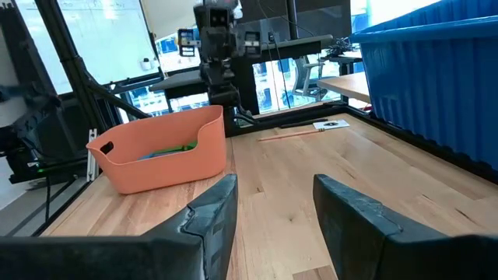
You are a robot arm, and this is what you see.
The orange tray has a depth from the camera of 62.7 centimeters.
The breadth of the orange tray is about 25.0 centimeters.
